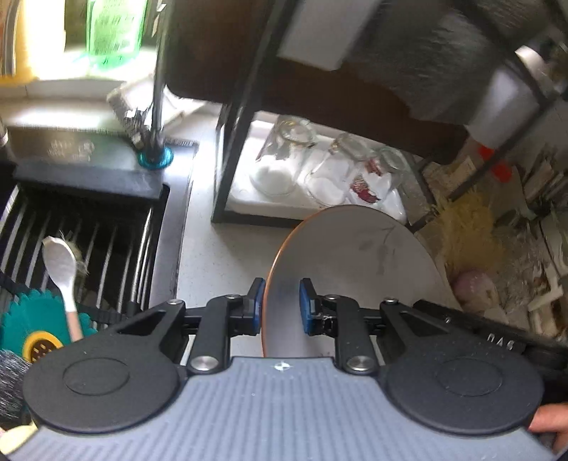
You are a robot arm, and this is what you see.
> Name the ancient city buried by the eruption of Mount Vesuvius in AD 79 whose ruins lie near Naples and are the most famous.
Pompeii
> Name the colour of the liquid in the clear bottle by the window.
Bright green
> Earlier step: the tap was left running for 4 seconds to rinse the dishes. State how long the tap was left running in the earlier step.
4 seconds
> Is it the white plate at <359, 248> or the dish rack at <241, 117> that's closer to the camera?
the dish rack
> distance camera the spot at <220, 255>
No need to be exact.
262 millimeters
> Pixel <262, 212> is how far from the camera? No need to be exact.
288 millimeters
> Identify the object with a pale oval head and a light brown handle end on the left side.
It is a spoon.
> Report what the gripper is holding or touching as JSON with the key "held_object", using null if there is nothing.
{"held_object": "plate"}
